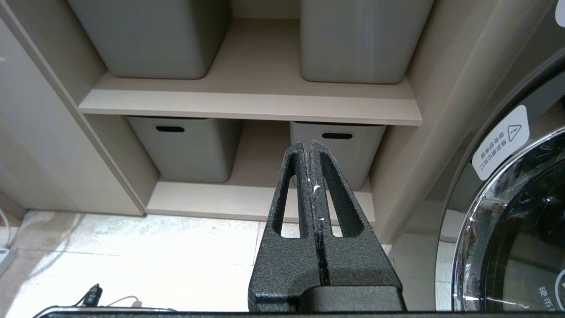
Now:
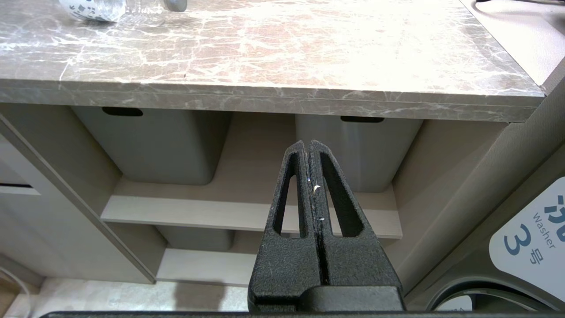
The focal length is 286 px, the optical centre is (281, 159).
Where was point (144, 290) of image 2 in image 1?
[133, 223]
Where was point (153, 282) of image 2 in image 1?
[144, 214]
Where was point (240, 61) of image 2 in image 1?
out of view
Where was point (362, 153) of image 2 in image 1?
[375, 15]
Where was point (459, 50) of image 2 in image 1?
out of view
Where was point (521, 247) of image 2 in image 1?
out of view
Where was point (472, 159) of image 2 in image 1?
out of view
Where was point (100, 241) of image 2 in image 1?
[80, 144]
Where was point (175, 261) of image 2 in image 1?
[167, 194]
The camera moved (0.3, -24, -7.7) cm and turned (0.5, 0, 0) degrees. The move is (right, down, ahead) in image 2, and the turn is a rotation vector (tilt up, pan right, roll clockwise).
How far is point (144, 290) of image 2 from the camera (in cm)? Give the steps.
Same point in image 1: (133, 223)
Lens distortion: small
With the camera's turn undone = (133, 223) rotated by (-0.5, 0, 0) degrees = (133, 226)
Parallax in y = 226 - 290 = -64 px
Pixels from centre = 226 - 159 = 67 px
Depth = (focal length * move down - pixels from centre * move ahead) / parallax = (286 * (-24) - 67 * (-7.7)) / (-64) = (-6864 - (-515.9)) / (-64) = -6348.1 / (-64) = 99.2 cm
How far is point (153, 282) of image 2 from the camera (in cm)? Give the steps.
Same point in image 1: (144, 214)
Lens distortion: small
With the camera's turn undone = (144, 214) rotated by (-0.5, 0, 0) degrees = (144, 217)
Parallax in y = 217 - 282 = -65 px
Pixels from centre = 217 - 159 = 58 px
Depth = (focal length * move down - pixels from centre * move ahead) / parallax = (286 * (-24) - 58 * (-7.7)) / (-65) = (-6864 - (-446.6)) / (-65) = -6417.4 / (-65) = 98.7 cm
